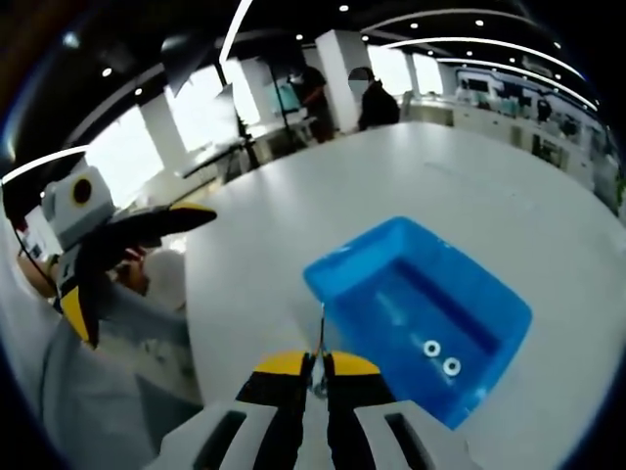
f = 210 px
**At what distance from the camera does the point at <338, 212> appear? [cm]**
33.4 centimeters.

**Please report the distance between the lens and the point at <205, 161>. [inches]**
23.1 inches.

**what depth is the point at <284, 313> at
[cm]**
The camera is 21.3 centimeters from the point at <284, 313>.

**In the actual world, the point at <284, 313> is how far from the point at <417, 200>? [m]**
approx 0.274 meters

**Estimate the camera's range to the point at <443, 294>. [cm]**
Close to 17.5 centimeters.

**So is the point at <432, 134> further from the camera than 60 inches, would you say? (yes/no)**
No

